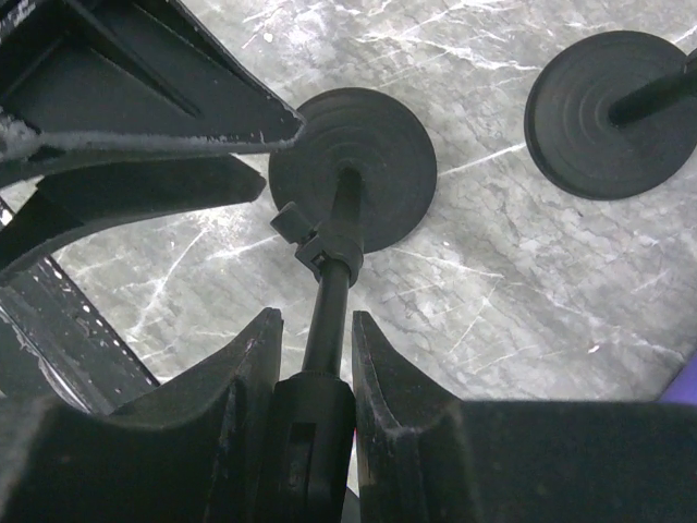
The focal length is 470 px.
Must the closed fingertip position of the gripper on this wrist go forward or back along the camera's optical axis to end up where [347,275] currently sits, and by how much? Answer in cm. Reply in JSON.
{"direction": "forward", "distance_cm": 4.7}

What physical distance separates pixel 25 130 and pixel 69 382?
0.347m

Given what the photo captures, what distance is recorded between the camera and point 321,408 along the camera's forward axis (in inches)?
4.58

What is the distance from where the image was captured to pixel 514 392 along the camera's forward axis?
354 mm

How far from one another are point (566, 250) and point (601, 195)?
0.141ft

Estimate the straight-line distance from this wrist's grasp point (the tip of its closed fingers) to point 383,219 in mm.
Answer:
191

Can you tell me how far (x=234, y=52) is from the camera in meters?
0.353

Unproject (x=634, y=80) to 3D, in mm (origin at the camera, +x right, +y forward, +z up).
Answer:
(184, 306, 117)

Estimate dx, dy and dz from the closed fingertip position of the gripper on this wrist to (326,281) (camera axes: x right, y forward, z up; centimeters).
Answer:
(0.2, 3.5, 1.0)

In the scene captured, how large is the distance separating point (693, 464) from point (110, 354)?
1.405ft

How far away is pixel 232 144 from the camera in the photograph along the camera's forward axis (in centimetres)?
15.2

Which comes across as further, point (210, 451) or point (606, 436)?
point (210, 451)

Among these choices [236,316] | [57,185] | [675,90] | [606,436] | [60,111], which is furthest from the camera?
[236,316]

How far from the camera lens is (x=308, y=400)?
0.384 ft

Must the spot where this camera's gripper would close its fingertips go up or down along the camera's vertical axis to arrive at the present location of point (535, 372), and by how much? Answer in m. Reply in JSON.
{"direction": "down", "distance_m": 0.063}

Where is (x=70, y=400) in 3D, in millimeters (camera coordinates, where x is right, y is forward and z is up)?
(-239, 396, -119)

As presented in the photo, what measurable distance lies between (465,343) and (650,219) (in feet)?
0.504

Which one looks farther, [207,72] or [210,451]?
[207,72]

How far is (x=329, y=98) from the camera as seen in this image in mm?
312

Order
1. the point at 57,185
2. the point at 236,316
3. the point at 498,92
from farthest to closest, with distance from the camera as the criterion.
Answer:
the point at 236,316
the point at 498,92
the point at 57,185

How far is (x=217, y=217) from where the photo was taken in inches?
14.48

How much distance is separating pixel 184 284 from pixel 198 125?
0.254 metres

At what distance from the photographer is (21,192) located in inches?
15.23

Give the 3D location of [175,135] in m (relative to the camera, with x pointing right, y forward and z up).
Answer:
(-0.053, 0.143, 0.039)

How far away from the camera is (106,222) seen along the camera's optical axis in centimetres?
19.8

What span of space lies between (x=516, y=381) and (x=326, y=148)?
0.219 m

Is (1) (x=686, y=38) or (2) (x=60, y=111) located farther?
(1) (x=686, y=38)
